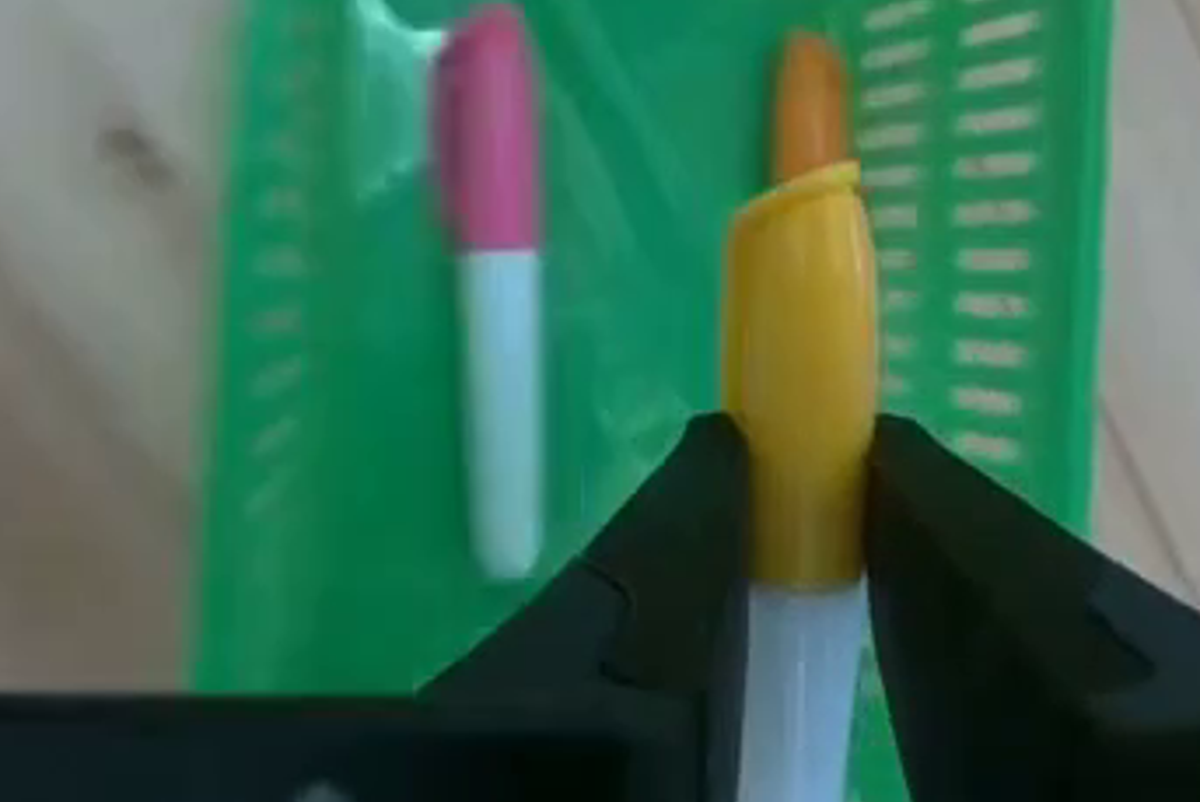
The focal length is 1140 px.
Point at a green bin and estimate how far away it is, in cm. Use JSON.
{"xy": [659, 152], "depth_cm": 19.3}
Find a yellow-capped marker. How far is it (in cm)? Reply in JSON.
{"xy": [799, 379], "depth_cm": 9.7}
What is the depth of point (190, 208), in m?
0.168
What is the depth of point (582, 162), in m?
0.188
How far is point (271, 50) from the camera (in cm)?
12.2
